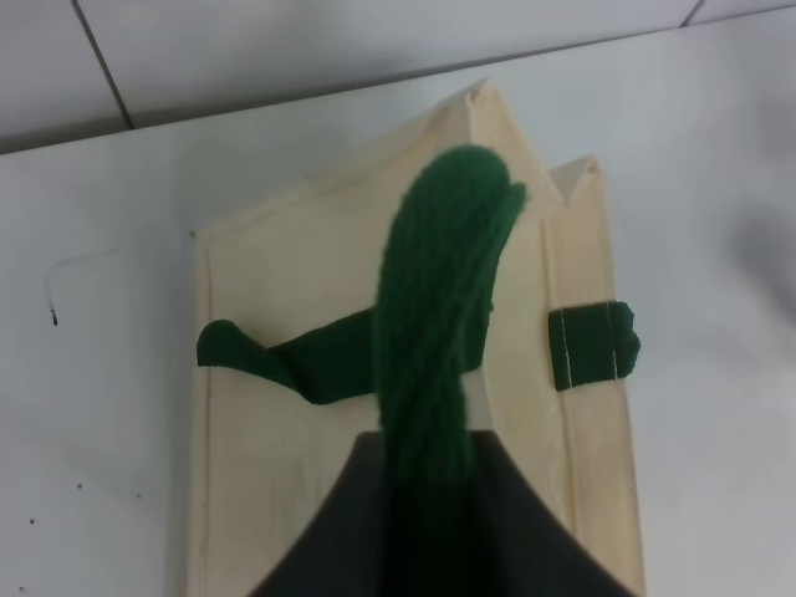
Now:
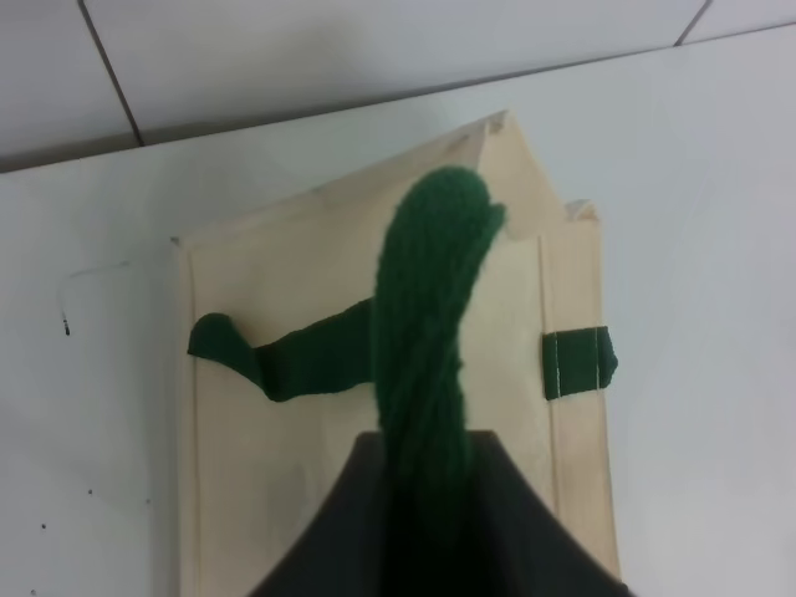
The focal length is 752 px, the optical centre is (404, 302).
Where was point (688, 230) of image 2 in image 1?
[690, 216]
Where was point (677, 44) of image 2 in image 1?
[683, 24]
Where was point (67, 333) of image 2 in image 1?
[55, 323]
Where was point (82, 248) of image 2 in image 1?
[72, 235]
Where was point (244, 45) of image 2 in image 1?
[238, 25]
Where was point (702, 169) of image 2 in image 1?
[704, 154]
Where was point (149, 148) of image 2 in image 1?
[140, 131]
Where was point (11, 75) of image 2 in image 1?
out of view
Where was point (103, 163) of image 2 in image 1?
[93, 147]
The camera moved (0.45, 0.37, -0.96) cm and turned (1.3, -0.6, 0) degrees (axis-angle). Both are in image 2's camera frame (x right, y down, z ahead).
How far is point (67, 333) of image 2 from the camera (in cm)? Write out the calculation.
Same point in image 1: (55, 323)
Lens distortion: small
Without the rotation = (55, 323) rotated by (-1.3, 0.6, 0) degrees = (64, 340)
Shift in y = 340 - 333 = 7 px, too small to triangulate
Depth ~ 46.6 cm
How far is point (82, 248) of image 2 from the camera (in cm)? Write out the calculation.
Same point in image 1: (72, 235)
Lens distortion: small
Without the rotation = (72, 235) rotated by (-1.3, 0.6, 0) degrees = (82, 252)
Shift in y = 252 - 248 = 4 px, too small to triangulate
Depth ~ 48.1 cm
